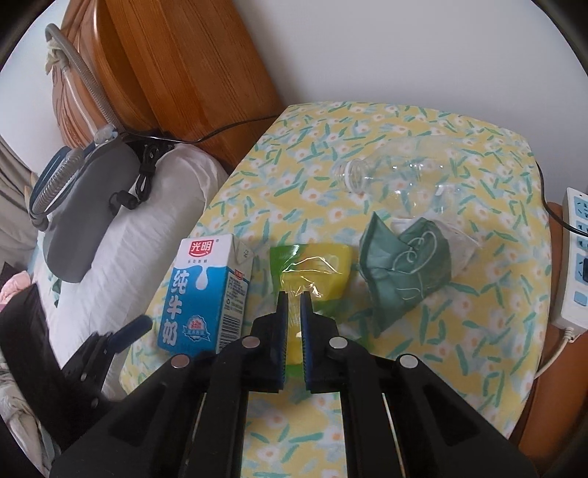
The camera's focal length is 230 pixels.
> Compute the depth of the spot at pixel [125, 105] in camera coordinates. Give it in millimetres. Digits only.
249
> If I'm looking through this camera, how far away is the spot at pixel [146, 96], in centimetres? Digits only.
25.7
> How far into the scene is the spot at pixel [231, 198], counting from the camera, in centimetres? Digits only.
26.2
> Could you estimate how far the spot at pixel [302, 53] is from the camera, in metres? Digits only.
0.265
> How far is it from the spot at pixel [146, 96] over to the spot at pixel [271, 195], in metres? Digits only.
0.291
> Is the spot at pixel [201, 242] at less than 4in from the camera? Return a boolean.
false
